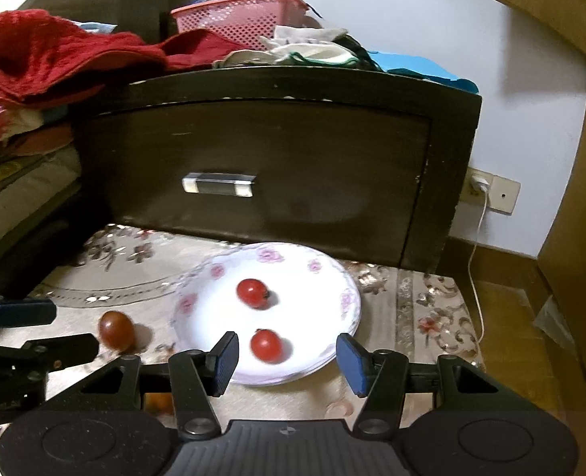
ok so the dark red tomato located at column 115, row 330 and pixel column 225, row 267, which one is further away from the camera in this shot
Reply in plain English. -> Pixel column 225, row 267 is further away.
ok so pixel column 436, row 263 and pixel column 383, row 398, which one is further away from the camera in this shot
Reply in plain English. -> Pixel column 436, row 263 is further away.
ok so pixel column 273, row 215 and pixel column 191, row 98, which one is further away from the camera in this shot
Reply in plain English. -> Pixel column 273, row 215 is further away.
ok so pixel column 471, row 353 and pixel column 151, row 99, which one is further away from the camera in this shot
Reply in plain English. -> Pixel column 151, row 99 is further away.
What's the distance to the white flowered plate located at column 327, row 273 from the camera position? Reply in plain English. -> That's 309 mm.
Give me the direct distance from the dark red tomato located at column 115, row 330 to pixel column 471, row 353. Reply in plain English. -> About 345 mm.
